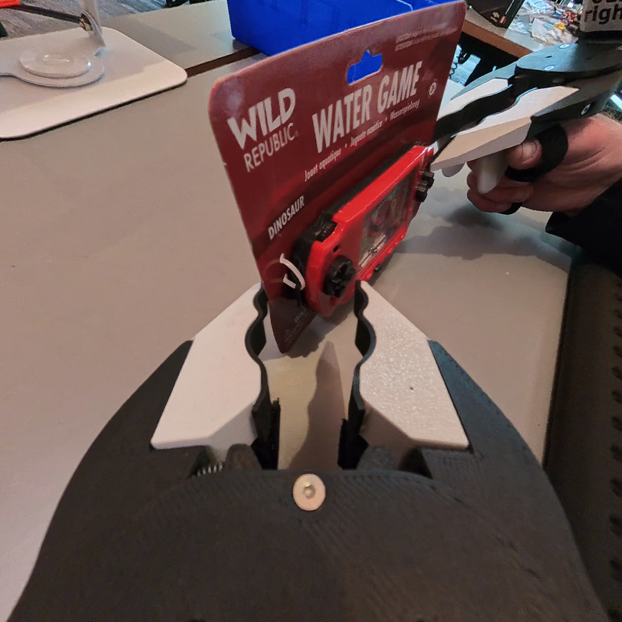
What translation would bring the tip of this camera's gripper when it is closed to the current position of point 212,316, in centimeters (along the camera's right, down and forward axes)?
(-7.1, 2.0, 3.6)

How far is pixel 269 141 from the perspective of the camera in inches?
3.37

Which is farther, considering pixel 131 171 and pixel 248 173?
pixel 131 171

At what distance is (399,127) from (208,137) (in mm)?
225

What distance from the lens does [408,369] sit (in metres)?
0.080

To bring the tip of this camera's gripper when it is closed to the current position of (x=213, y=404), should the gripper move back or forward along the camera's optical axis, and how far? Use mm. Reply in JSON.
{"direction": "back", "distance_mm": 82}

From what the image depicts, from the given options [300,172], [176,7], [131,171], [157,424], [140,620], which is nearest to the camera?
[140,620]

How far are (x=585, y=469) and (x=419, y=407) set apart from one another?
184mm

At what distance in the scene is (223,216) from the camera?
9.19 inches

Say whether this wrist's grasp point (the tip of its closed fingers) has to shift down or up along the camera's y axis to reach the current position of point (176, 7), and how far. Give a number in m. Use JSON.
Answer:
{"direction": "up", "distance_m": 0.480}

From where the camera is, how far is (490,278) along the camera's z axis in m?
0.253

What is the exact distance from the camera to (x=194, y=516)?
46mm

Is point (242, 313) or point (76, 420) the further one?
point (76, 420)

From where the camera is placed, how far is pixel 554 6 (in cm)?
133.1

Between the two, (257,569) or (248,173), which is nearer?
(257,569)

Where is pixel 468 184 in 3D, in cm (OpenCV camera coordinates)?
(16.3, -13.1, 27.0)

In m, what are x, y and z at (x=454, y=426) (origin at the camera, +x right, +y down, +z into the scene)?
(0.036, 0.029, 0.065)

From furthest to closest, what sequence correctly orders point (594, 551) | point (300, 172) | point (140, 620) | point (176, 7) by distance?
point (176, 7), point (594, 551), point (300, 172), point (140, 620)

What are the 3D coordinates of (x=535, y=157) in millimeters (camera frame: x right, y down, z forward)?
(172, -117, 199)

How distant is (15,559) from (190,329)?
0.417ft

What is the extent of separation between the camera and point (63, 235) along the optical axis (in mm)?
199

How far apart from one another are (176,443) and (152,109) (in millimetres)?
371

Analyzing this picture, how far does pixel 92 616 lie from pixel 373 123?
175 mm

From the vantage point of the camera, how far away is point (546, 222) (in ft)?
1.030

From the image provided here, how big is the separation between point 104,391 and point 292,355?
0.374ft

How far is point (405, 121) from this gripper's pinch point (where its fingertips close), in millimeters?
111

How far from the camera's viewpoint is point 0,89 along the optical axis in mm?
257
